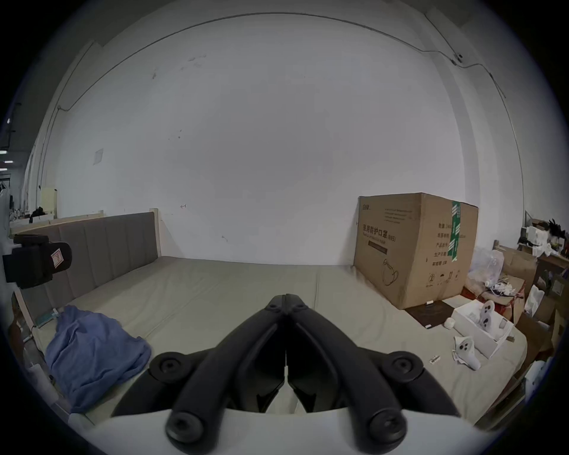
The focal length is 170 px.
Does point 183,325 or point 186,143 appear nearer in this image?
point 183,325

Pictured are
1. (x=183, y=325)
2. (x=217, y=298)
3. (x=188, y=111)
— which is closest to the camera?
(x=183, y=325)

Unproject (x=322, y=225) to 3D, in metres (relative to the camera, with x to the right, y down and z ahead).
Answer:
(0.258, -0.015, 1.121)

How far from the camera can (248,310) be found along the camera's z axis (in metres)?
0.587

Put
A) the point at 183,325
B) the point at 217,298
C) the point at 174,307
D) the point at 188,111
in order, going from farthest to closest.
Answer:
the point at 188,111 > the point at 217,298 > the point at 174,307 > the point at 183,325

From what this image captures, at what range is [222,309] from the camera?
1.874ft

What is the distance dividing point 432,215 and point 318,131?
0.884 m

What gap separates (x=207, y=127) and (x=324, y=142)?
850 millimetres

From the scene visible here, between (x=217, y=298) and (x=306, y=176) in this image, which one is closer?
(x=217, y=298)

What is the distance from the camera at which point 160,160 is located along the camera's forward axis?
1035 mm

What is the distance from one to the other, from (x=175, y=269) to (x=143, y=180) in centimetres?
83.2

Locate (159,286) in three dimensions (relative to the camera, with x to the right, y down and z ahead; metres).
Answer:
(-0.621, 0.294, 0.655)

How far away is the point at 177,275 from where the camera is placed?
816 mm

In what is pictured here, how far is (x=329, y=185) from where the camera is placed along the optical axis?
108.5 cm

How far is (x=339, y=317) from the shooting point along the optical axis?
554 mm

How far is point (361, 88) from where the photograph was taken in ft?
3.122

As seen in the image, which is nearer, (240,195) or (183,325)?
(183,325)

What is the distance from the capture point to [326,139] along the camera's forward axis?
1.037 m

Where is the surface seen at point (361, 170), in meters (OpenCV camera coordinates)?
(0.543, -0.404, 1.067)

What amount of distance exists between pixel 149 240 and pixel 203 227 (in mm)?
447

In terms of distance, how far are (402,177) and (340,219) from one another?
633 millimetres

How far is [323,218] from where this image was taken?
3.658 feet

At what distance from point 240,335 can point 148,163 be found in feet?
5.208
